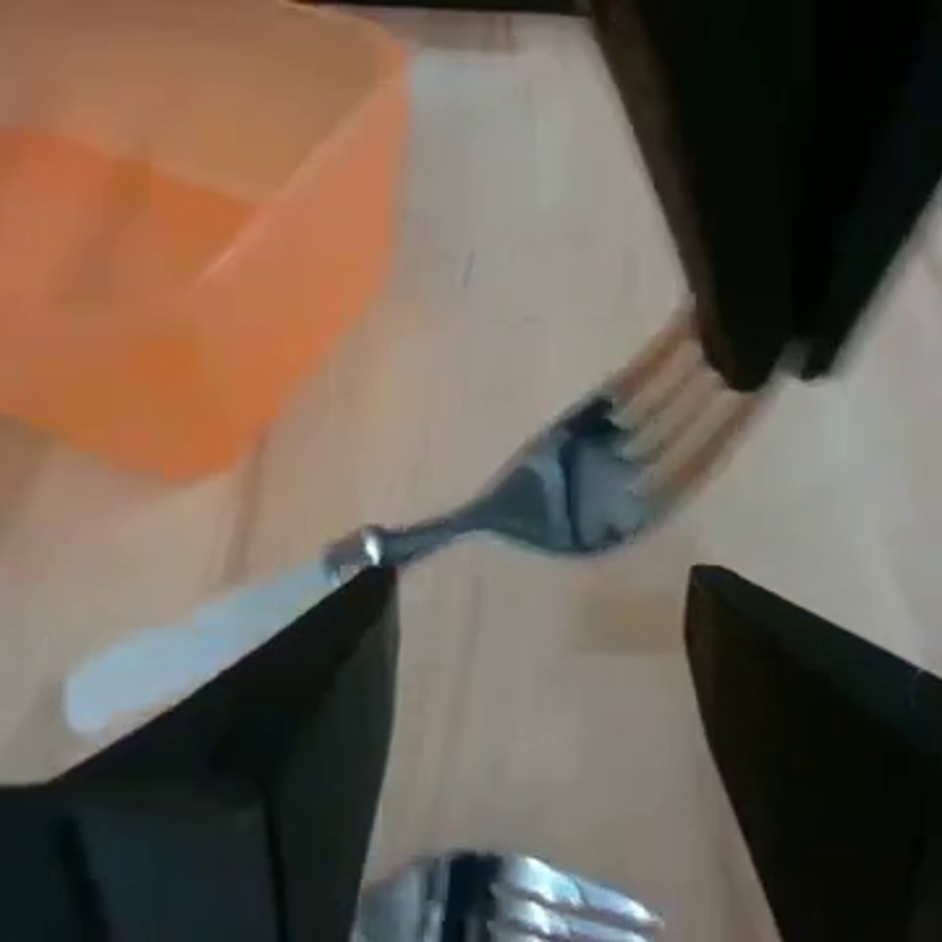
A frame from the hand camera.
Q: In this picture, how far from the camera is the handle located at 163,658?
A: Approximately 190 mm.
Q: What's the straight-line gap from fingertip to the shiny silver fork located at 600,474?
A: Approximately 19 mm.
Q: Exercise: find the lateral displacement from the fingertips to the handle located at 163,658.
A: Left: 83 mm.
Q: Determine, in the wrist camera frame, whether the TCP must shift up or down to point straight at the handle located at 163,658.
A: Down.
